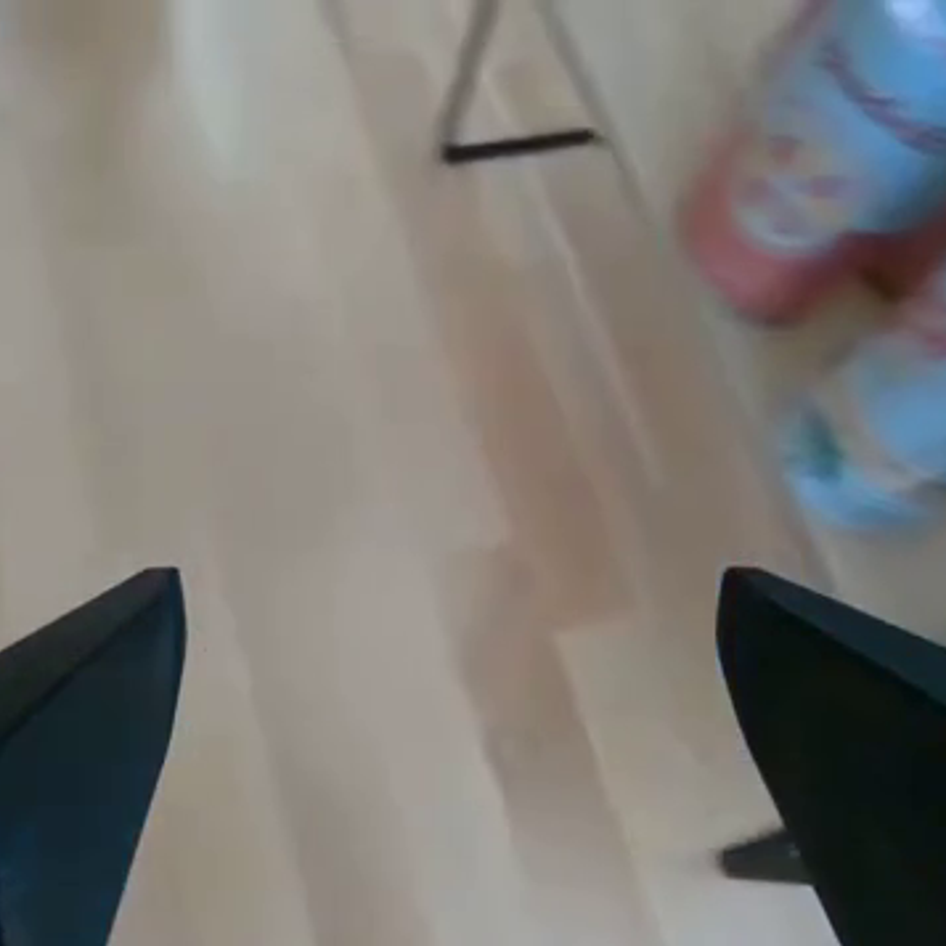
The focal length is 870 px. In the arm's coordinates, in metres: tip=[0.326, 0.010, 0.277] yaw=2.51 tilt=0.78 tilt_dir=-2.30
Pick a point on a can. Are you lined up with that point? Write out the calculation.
Can: at (915, 80)
Spot straight below the gripper: (337, 792)
Gap right in the picture: about 0.128 m
Gap up in the picture: about 0.150 m
Picture right, in the arm's axes = (cos(yaw), sin(yaw)) = (cos(2.51), sin(2.51)) = (-0.807, 0.590)
Picture up, in the arm's axes = (-sin(yaw), cos(yaw)) = (-0.590, -0.807)
Move = gap right * picture right + gap up * picture up = 0.128 * (-0.807, 0.590) + 0.150 * (-0.590, -0.807) = (-0.192, -0.046) m
Target = tip + move = (0.326, 0.010) + (-0.192, -0.046) = (0.134, -0.036) m
Distance to move = sqrt((-0.192)^2 + (-0.046)^2) = 0.197 m
Lined up (within 0.02 m)? 0.197 >= 0.02, so no
